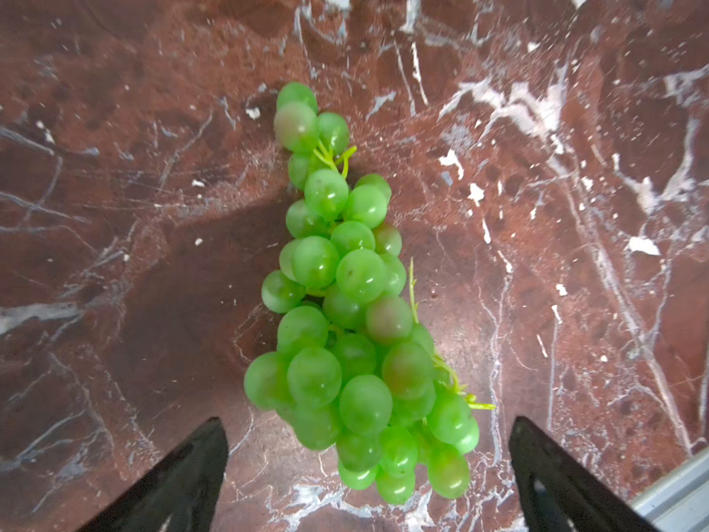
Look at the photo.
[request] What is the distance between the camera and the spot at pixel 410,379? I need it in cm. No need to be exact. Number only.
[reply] 10
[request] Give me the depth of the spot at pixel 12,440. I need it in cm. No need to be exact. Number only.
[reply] 13
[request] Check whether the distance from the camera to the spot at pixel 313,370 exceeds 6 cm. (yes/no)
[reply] yes
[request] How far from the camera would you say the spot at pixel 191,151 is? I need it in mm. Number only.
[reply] 146
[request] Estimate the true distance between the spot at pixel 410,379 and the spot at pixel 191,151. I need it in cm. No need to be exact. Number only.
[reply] 14
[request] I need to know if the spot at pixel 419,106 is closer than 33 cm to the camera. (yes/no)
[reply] yes
